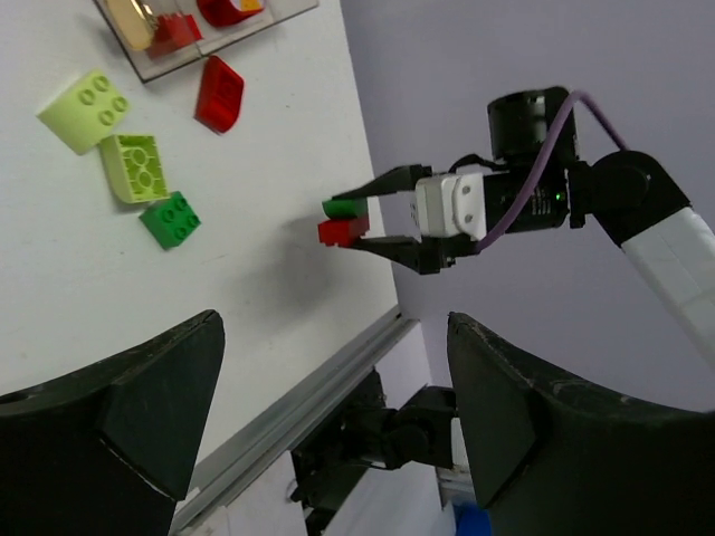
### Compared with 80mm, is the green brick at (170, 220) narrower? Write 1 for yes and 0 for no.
1

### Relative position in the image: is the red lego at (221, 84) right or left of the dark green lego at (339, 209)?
Left

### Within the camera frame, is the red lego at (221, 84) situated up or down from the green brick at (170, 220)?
Up

